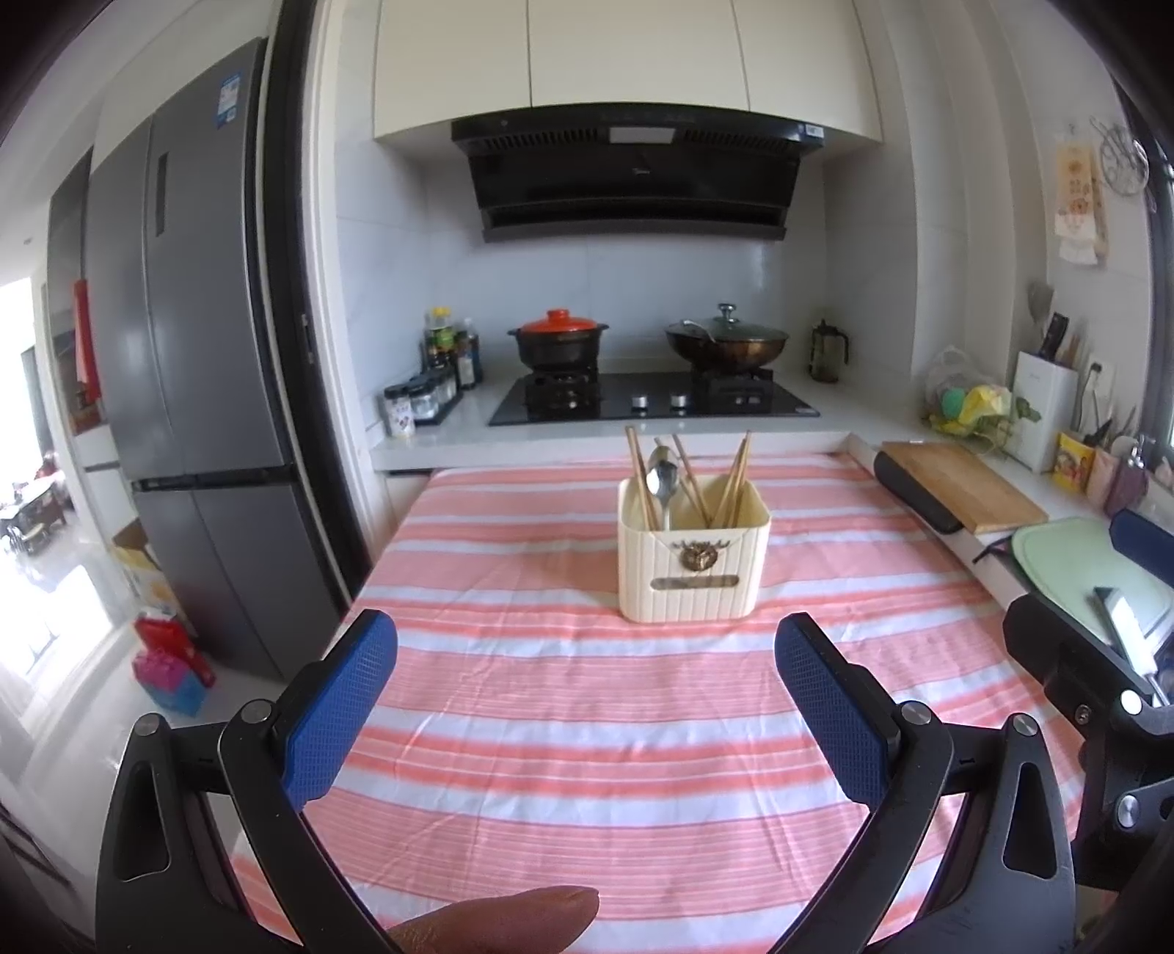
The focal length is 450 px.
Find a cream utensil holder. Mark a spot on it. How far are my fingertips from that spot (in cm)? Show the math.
Where the fingertips would meet: at (582, 603), depth: about 13.1 cm
Cream utensil holder: at (682, 574), depth: about 46.4 cm
Forward = object depth - fingertip depth = 46.4 - 13.1 = 33.3 cm
Right of the fingertips: about 10.5 cm
Down from the fingertips: about 5.9 cm
Straight-line distance = sqrt(forward^2 + right^2 + down^2) = sqrt(33.3^2 + 10.5^2 + 5.9^2) = 35.4 cm
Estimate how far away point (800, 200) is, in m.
1.12
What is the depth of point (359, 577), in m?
0.96
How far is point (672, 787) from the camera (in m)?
0.31
